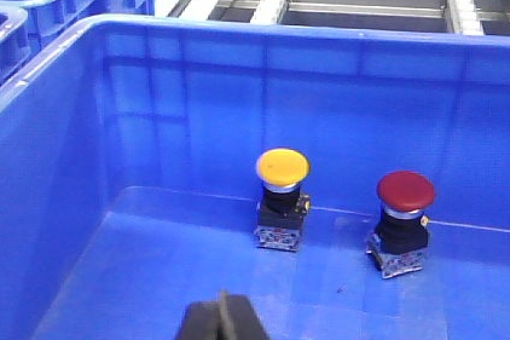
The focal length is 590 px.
Operator: How much is the width of the red button at (x=406, y=191)? Measure in meters.
Robot: About 0.037 metres.
Operator: How far from the camera would you say the red button at (x=406, y=191) is? Measure in meters.
Robot: About 0.397 metres.
Operator: So how far away from us is the yellow button at (x=282, y=167) in this picture? Measure in meters.
Robot: About 0.420 metres.
